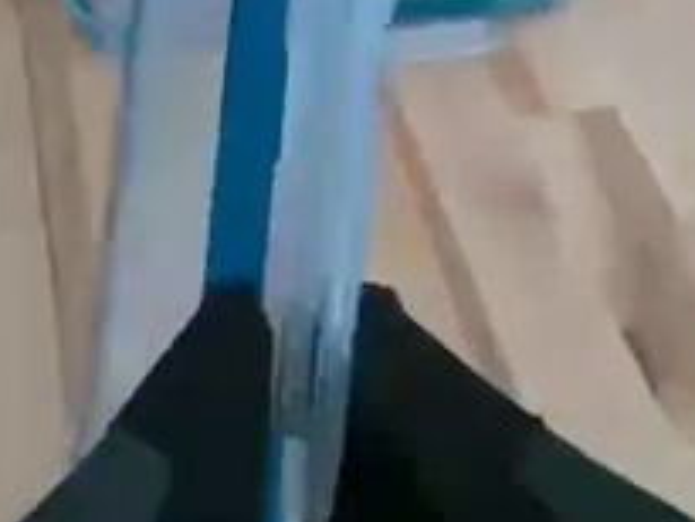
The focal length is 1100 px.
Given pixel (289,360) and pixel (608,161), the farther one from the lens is pixel (608,161).
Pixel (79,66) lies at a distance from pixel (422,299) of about 17.3 cm.
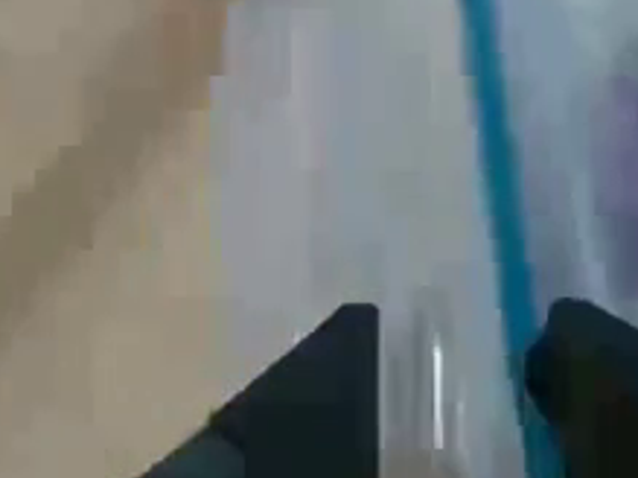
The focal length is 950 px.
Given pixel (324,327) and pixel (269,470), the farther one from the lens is pixel (324,327).
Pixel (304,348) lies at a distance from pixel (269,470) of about 2.6 cm.
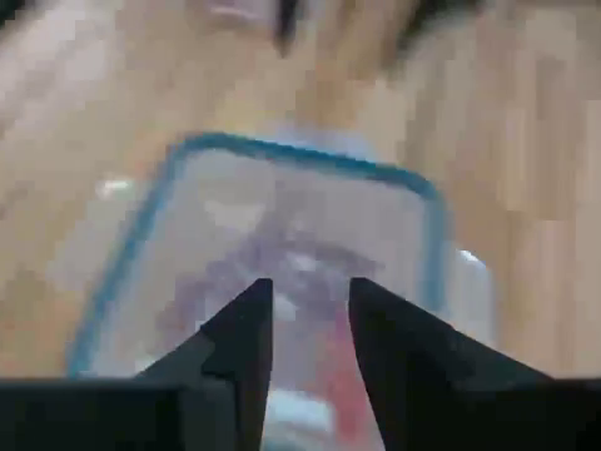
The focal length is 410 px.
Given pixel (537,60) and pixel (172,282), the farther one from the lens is pixel (537,60).
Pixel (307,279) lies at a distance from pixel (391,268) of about 6.7 cm.
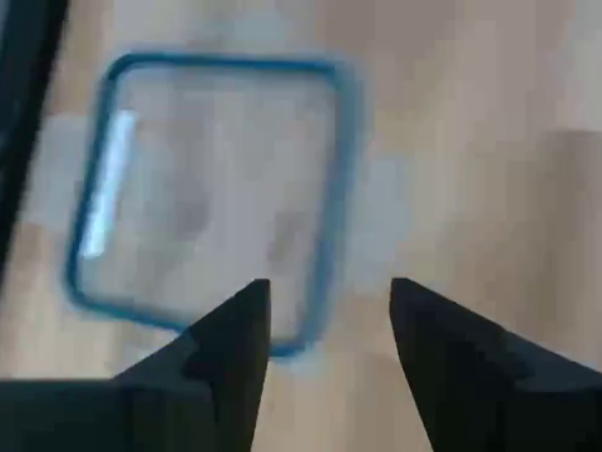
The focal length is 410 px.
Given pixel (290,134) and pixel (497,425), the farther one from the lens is pixel (290,134).
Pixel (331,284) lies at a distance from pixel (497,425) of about 16.5 cm.
